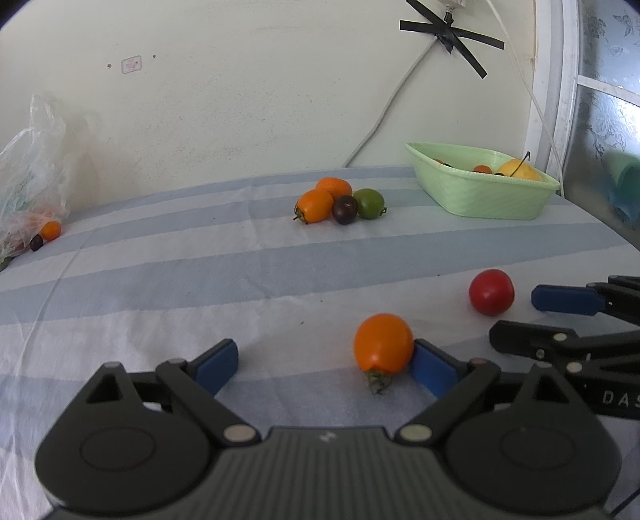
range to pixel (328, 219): 28.1cm
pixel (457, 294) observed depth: 19.3cm
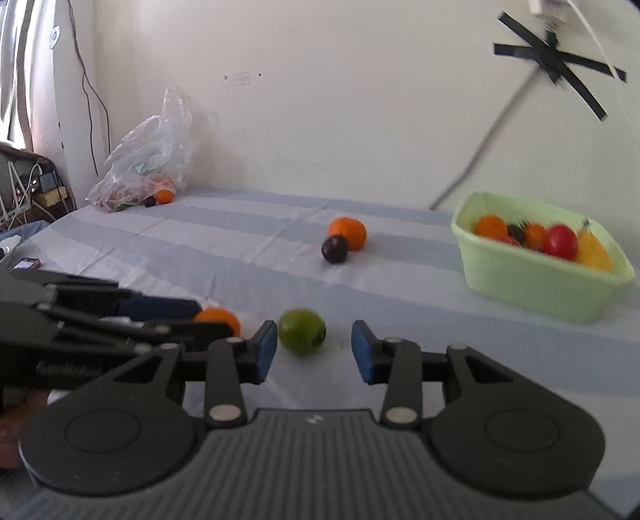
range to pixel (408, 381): 7.0cm
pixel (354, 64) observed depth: 36.7cm
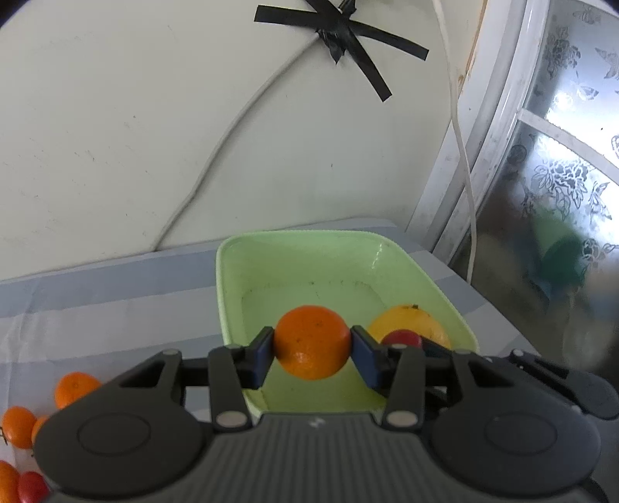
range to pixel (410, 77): 30.0cm
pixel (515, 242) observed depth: 39.2cm
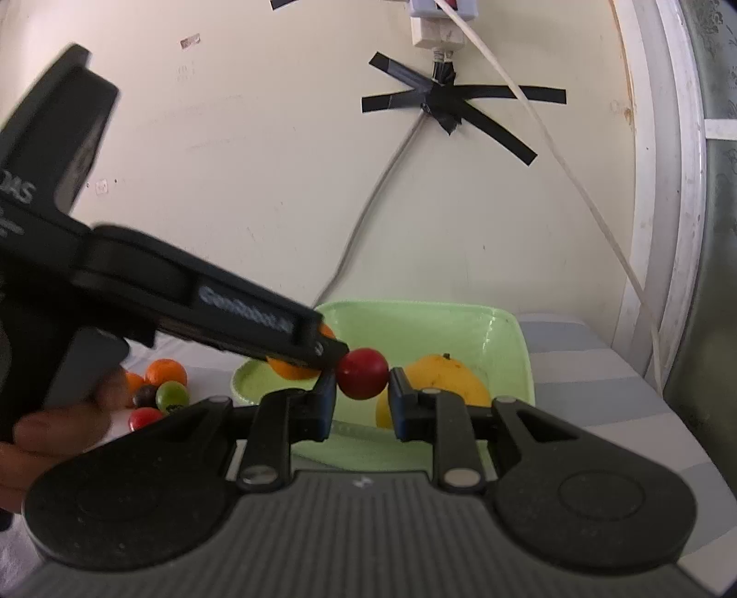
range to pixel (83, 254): 6.3cm
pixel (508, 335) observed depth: 23.5cm
